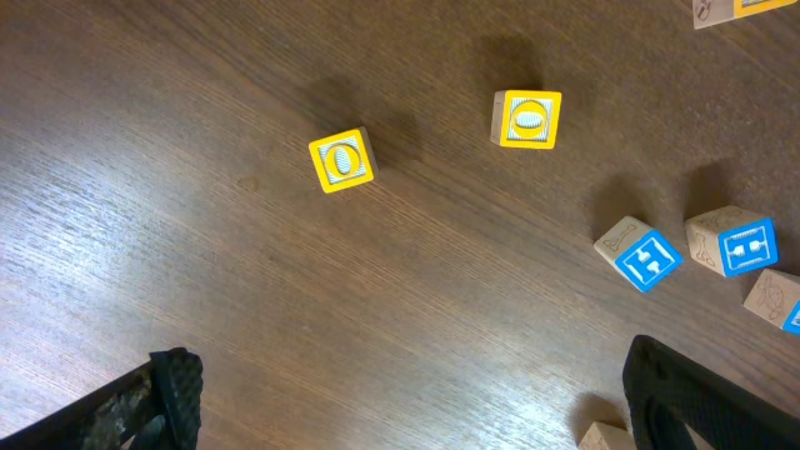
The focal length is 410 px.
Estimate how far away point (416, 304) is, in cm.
28.8
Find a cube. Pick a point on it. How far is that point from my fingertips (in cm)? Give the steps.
Where the fingertips would meet: at (396, 369), depth ~ 9.5 cm
Cube: at (634, 248), depth ~ 23.9 cm
Ahead = object depth - fingertip depth = 23.9 - 9.5 = 14.4 cm
Right of the fingertips ~ 13.9 cm
Down from the fingertips ~ -2.0 cm
Total distance = sqrt(ahead**2 + right**2 + down**2) = sqrt(14.4**2 + 13.9**2 + (-2.0)**2) = 20.1 cm
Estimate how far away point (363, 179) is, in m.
0.23
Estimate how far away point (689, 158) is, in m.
0.25
